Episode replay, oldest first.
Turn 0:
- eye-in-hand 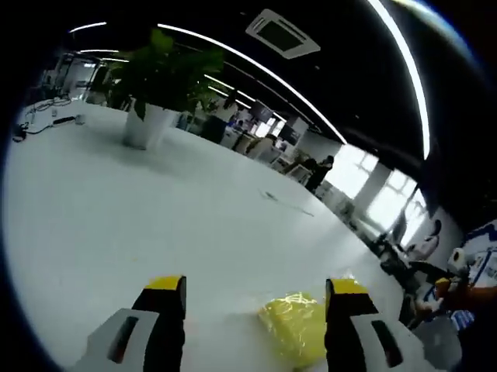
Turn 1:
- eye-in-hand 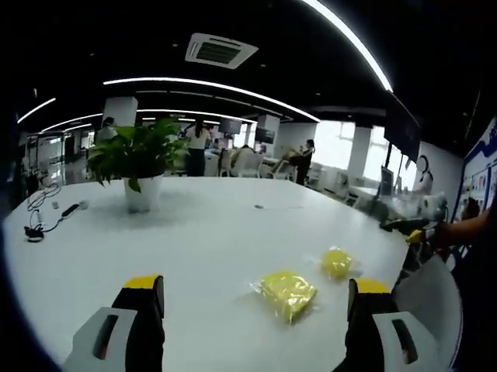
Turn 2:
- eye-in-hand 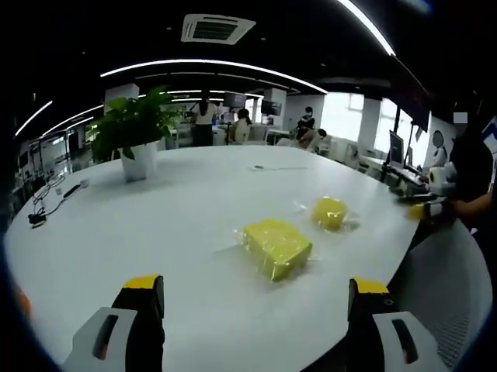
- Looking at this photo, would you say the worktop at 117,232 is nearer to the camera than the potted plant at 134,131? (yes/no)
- yes
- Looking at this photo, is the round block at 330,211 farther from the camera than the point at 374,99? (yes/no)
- no
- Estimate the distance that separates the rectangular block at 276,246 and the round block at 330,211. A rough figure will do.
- 18 centimetres
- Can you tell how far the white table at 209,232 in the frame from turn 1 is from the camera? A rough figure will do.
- 45 centimetres
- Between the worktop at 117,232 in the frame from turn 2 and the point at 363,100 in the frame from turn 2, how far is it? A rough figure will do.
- 540 centimetres
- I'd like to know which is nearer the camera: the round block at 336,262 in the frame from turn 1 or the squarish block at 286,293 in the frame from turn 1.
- the squarish block
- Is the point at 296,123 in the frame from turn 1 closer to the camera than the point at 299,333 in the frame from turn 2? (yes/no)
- no
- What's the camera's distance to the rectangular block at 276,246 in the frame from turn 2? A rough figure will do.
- 22 centimetres
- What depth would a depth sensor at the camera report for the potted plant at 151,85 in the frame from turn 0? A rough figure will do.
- 26 centimetres
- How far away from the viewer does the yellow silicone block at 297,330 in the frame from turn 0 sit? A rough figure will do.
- 12 centimetres
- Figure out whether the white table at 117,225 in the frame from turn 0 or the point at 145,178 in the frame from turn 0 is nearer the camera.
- the white table at 117,225 in the frame from turn 0
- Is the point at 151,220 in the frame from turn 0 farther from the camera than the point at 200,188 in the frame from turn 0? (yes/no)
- no
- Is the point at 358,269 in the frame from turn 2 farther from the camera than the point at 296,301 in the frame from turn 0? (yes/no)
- yes
